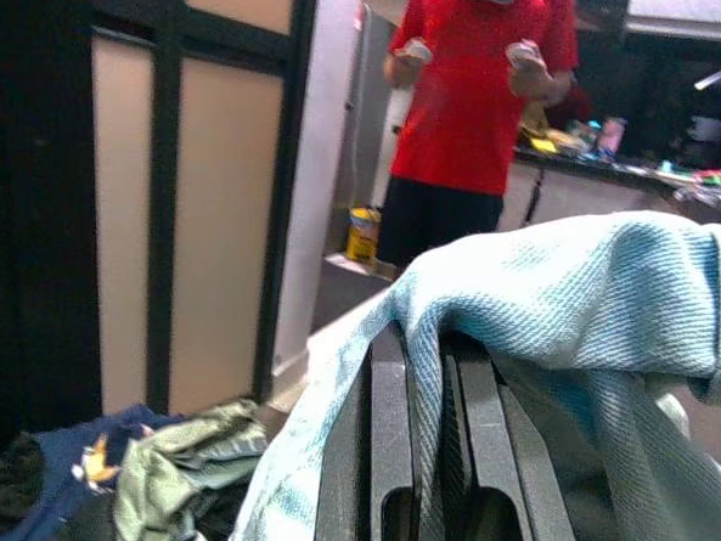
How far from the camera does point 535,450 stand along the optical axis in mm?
72

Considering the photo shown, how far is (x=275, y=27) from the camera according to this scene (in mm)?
1079

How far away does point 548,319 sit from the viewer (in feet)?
0.273

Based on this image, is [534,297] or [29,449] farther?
[29,449]

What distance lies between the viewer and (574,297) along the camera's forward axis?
0.280ft

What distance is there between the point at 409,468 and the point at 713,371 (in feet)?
0.177

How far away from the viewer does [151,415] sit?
1.928ft

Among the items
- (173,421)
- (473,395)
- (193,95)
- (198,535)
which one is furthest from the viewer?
(193,95)

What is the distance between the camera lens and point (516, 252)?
0.095 metres

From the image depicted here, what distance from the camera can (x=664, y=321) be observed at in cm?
8.5

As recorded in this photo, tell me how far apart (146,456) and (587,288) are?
49.9cm

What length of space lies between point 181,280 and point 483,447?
1075mm

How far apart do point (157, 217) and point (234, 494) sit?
62.9 centimetres

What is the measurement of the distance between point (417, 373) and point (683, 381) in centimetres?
4.8

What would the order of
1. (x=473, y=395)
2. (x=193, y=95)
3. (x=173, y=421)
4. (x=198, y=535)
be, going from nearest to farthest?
1. (x=473, y=395)
2. (x=198, y=535)
3. (x=173, y=421)
4. (x=193, y=95)

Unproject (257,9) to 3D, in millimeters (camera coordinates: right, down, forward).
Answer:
(-213, -540, 1016)

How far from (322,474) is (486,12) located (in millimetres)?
1354

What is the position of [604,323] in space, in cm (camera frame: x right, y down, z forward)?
(4.5, 1.0, 9.0)

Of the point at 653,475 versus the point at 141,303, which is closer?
the point at 653,475

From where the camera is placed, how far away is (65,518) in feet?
1.517

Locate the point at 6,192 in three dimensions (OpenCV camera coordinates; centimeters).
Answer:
(-33.2, -7.3, 46.3)

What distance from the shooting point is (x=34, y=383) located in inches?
21.24

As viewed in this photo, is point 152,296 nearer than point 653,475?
No
